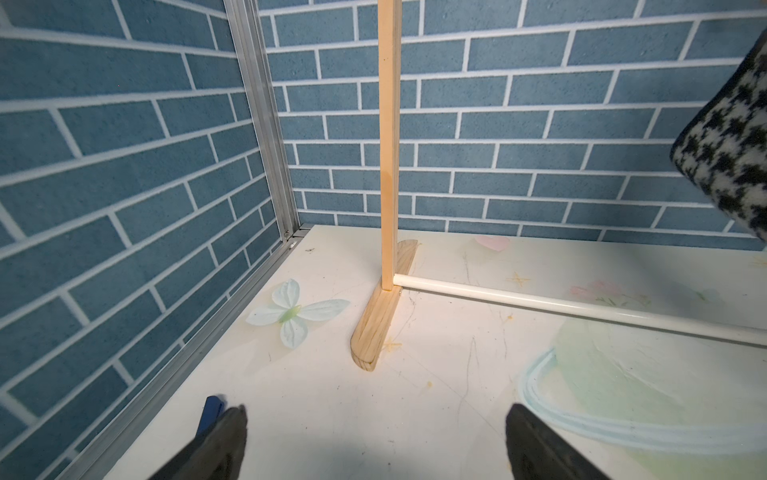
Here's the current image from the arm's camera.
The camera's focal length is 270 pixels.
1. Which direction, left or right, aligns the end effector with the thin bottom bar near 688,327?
Right.
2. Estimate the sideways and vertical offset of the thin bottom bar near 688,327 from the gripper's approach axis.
Right by 31.4cm, then down by 9.0cm.
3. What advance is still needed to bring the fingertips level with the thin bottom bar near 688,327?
14.7cm.
